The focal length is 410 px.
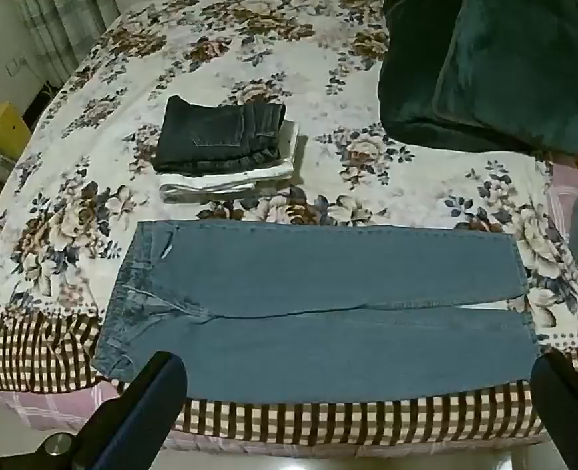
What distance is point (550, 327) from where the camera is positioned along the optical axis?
0.699 metres

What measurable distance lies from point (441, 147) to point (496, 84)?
224 millimetres

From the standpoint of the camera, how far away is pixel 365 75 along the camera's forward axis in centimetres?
117.4

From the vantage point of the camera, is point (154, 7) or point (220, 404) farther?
point (154, 7)

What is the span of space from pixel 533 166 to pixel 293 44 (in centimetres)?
87.8

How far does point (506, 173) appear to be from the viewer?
0.928 meters

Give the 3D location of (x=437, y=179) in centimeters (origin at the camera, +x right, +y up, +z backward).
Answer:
(35.5, 13.7, -93.7)

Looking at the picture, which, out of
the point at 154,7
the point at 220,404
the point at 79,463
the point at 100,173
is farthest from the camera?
the point at 154,7

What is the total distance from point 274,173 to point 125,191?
414 mm

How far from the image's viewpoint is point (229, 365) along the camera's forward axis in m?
0.743

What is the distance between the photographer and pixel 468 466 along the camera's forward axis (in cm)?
96.2

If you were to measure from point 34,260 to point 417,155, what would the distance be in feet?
3.408

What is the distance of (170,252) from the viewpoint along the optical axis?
2.927 feet

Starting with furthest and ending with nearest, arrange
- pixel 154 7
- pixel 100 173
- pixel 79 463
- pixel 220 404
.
pixel 154 7
pixel 100 173
pixel 220 404
pixel 79 463

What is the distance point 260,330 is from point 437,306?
13.81 inches

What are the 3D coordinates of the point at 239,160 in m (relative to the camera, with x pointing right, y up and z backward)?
(-0.111, 0.161, -0.884)

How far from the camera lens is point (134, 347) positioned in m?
0.767

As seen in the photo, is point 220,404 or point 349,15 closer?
point 220,404

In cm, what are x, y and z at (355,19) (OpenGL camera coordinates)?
(22.3, 81.0, -137.1)

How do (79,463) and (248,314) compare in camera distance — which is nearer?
(79,463)

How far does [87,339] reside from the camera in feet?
2.587

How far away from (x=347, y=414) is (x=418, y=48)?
88.5 centimetres

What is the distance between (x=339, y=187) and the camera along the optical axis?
95.3 cm
